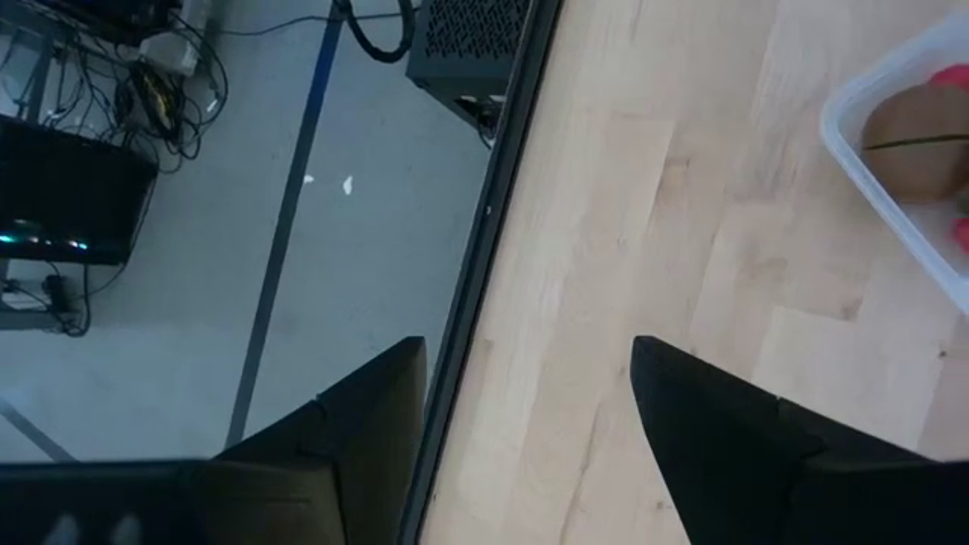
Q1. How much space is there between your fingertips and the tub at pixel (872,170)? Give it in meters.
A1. approximately 0.286 meters

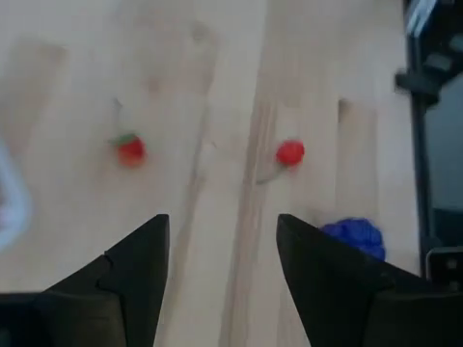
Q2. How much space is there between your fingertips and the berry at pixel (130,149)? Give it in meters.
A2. approximately 0.173 meters

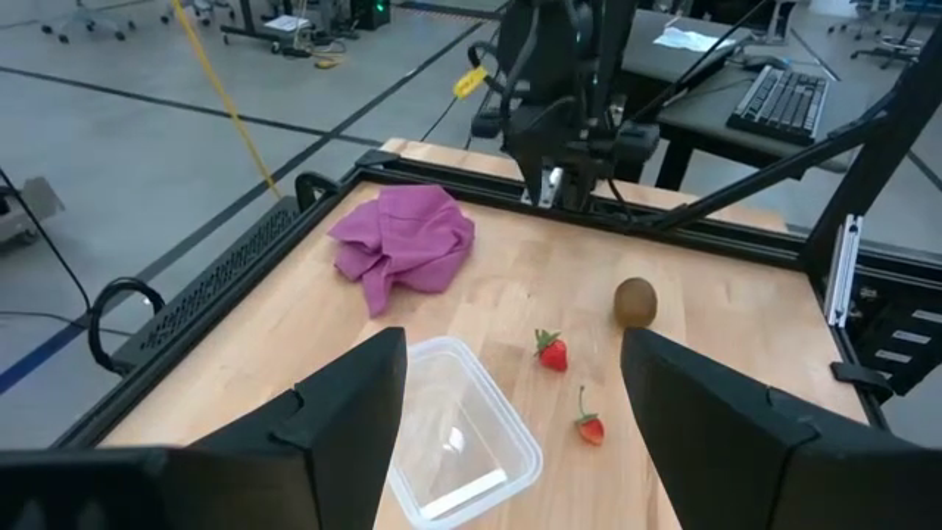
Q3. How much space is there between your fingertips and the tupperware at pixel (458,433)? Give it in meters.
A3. approximately 0.380 meters

